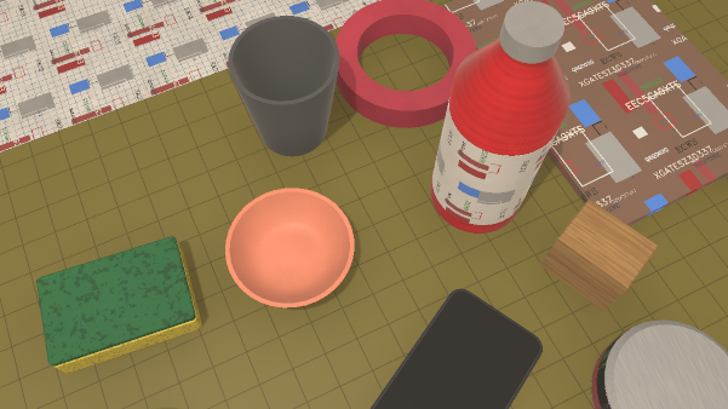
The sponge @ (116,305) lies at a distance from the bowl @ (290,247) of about 120 mm.
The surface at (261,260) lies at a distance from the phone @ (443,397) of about 153 mm.
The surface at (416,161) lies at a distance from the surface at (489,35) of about 131 mm.
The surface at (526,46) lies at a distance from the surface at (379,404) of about 236 mm.
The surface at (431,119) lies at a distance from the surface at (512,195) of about 111 mm.
